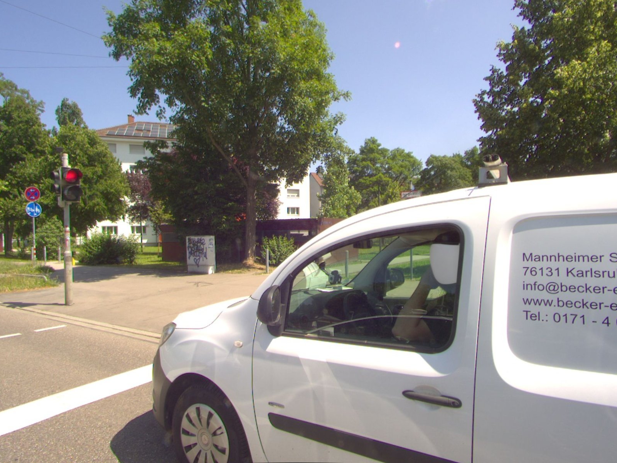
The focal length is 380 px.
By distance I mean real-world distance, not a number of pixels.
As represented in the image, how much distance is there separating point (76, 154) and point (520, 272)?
3261cm

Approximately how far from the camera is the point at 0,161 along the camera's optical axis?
31614mm

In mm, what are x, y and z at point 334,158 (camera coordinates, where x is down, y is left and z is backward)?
(-3297, -1192, -17900)

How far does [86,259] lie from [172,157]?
7486mm

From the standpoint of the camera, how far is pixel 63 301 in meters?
8.84

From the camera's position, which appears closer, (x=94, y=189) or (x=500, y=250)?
(x=500, y=250)

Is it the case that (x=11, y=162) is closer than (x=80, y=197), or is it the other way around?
(x=80, y=197)

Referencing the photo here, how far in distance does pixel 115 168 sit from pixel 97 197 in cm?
308

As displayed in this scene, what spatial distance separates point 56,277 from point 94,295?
16.2 feet

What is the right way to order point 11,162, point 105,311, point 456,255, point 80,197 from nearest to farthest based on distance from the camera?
1. point 456,255
2. point 105,311
3. point 80,197
4. point 11,162

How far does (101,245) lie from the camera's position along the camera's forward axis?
757 inches

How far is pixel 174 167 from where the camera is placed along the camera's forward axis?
16.1 metres

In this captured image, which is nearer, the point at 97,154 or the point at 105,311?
the point at 105,311

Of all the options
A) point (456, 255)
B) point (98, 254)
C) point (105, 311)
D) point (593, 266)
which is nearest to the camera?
point (593, 266)

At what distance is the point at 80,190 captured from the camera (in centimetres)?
840

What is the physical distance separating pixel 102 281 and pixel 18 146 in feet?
93.5

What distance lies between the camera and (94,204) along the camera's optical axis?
27954 millimetres

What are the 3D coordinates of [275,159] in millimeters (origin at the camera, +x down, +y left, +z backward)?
(-2967, 1442, -16250)

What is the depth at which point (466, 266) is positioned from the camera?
1809 millimetres

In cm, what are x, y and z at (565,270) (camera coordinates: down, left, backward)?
(14, -95, -144)

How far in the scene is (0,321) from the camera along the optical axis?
689cm

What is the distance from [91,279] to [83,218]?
19758 mm

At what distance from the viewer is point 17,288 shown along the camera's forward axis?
10311 millimetres
